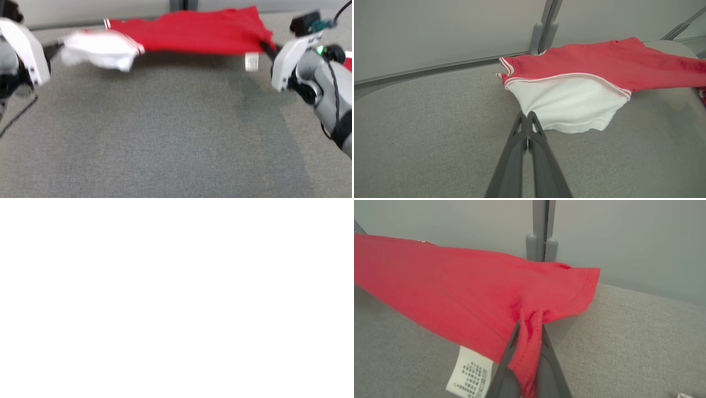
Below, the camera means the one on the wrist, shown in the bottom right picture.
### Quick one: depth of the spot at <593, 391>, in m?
0.179

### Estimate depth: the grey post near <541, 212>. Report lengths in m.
0.514

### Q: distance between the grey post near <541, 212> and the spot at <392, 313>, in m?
0.460

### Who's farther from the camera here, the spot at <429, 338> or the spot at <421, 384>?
spot at <429, 338>

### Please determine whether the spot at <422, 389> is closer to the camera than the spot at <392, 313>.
Yes.

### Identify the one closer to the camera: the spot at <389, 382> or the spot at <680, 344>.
spot at <389, 382>

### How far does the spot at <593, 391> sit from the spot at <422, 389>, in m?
0.191

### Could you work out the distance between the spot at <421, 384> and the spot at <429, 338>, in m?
0.058

